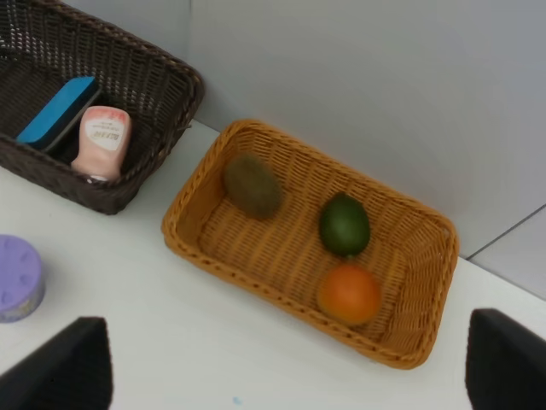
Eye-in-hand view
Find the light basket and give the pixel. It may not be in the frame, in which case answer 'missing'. (183,206)
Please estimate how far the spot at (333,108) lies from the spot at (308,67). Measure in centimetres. Approximately 5.4 cm.
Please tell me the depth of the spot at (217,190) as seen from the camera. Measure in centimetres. The depth is 59.7 cm.
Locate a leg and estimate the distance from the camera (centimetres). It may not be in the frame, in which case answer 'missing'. missing
